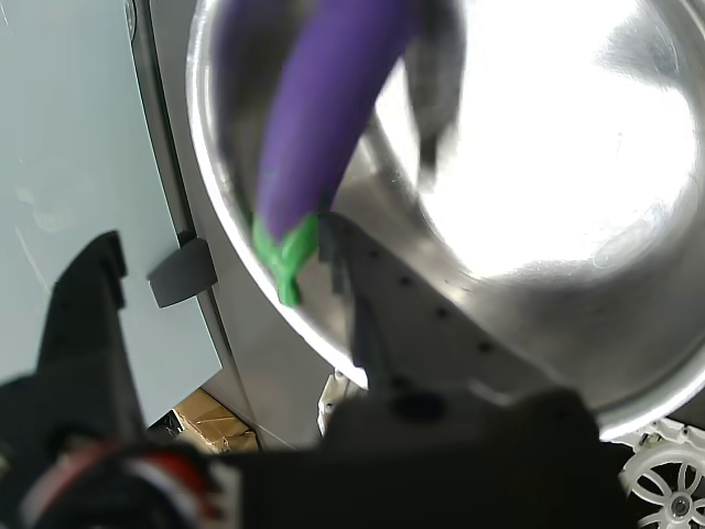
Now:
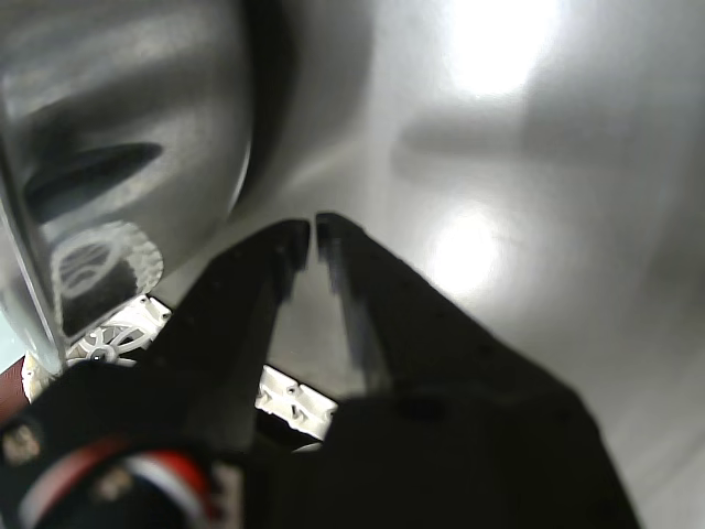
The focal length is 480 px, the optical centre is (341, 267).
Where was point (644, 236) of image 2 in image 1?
out of view
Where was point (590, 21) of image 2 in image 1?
out of view
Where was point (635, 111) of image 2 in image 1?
out of view
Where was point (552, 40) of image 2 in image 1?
out of view
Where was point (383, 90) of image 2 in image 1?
out of view
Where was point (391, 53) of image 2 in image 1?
out of view
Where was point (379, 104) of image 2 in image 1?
out of view
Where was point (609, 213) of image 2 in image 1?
out of view
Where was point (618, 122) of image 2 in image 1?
out of view
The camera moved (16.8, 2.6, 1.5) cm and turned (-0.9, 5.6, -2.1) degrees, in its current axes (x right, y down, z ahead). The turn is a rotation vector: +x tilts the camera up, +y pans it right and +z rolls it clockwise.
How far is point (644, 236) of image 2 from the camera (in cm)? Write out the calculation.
Match in image 1: out of view, so can't triangulate
Estimated depth ≈ 10.7 cm
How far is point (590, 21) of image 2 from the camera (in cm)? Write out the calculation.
Match in image 1: out of view, so can't triangulate
Estimated depth ≈ 8.7 cm
